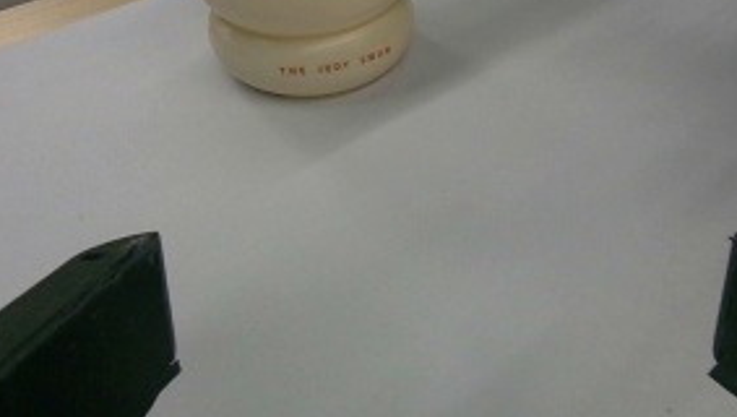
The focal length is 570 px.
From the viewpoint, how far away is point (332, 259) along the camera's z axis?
0.213 meters

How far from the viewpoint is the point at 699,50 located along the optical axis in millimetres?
299

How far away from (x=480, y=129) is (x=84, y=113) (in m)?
0.190

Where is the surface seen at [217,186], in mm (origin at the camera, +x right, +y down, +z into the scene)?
(-63, -9, 242)

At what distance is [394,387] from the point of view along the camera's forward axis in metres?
0.178

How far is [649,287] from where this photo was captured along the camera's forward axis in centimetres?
19.8

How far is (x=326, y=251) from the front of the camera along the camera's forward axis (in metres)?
0.216

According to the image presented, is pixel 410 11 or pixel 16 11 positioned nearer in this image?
pixel 410 11

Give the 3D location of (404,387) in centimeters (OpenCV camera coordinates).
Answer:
(1.2, 5.6, 17.7)

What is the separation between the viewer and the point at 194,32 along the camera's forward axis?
1.072 ft

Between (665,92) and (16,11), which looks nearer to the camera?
(665,92)

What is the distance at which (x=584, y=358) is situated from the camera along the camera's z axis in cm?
18.1

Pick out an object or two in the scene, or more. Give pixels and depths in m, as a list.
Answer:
- cup [311,22]: 0.242 m

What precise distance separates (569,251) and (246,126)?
15.5cm

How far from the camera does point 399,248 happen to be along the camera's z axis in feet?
0.706

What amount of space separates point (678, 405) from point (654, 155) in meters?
0.118

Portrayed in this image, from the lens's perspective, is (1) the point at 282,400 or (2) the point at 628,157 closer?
(1) the point at 282,400

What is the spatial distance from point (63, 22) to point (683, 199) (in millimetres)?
370
